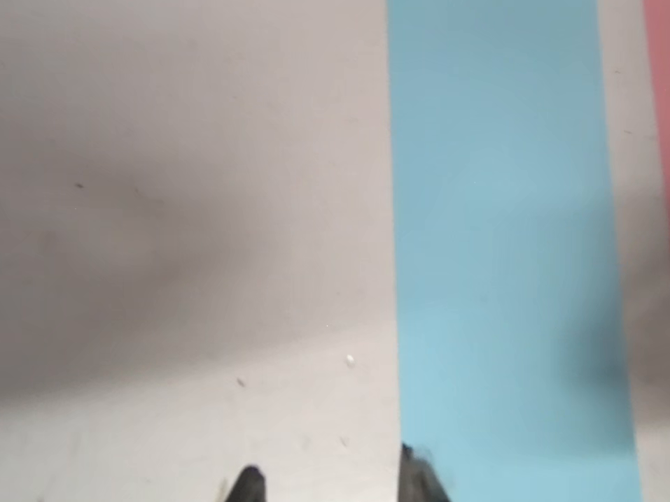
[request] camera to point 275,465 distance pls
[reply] 16.2 cm
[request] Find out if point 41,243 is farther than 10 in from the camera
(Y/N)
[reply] N
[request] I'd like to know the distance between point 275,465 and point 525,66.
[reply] 18.0 cm
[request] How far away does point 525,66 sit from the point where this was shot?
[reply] 20.2 cm
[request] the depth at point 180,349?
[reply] 15.4 cm
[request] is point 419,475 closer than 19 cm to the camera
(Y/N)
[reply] Y
